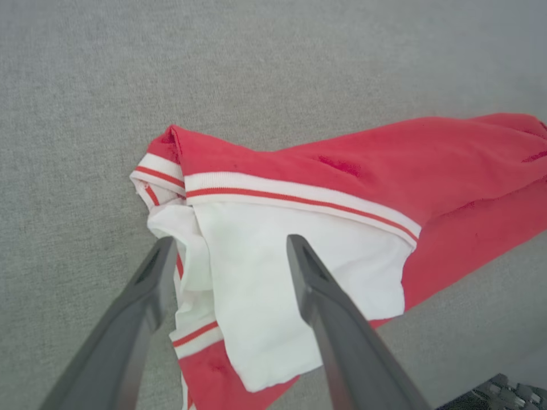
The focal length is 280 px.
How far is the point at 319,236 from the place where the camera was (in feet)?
0.596

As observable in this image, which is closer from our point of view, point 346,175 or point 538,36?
point 346,175

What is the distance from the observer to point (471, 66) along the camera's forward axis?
351 millimetres

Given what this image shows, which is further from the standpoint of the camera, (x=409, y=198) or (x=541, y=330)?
(x=541, y=330)

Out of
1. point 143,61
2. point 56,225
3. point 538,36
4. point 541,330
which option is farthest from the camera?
point 538,36

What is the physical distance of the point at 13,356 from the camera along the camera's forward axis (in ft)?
0.444

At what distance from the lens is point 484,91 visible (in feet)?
1.129

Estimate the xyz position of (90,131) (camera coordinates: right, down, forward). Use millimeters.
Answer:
(-124, -50, 174)

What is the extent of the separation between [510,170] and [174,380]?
30.1 centimetres

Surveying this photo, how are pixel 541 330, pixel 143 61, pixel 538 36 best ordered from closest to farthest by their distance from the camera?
pixel 143 61
pixel 541 330
pixel 538 36

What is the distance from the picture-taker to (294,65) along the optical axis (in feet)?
0.812

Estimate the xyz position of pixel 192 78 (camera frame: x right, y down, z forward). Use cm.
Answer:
(-6.3, -9.9, 21.0)

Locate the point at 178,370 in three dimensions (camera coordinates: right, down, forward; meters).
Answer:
(-0.059, 0.103, 0.169)

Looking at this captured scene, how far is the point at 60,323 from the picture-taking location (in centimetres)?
14.7

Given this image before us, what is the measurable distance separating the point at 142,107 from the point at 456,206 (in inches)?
9.77

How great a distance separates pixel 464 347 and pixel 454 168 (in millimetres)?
153

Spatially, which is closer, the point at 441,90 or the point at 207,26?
the point at 207,26

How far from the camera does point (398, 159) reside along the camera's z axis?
22.0cm

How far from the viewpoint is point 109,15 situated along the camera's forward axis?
8.08 inches

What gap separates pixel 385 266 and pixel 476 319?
0.142m

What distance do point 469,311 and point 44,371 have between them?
12.81 inches

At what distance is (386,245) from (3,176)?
0.249m

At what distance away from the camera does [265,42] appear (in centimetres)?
24.6
